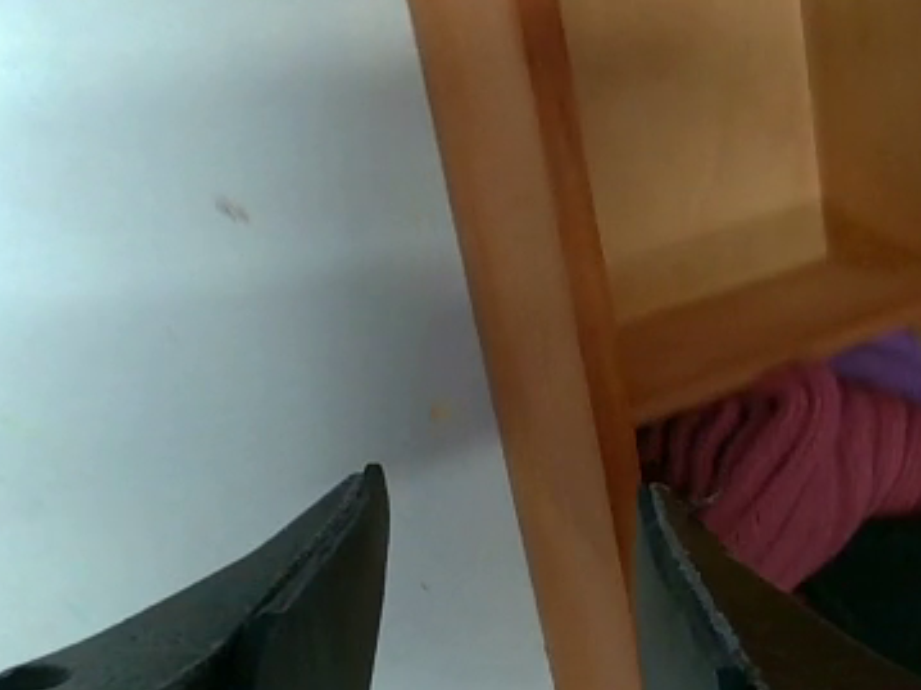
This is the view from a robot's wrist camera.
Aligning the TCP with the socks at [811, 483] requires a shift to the right.
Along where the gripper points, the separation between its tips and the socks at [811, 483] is 2.3 centimetres.
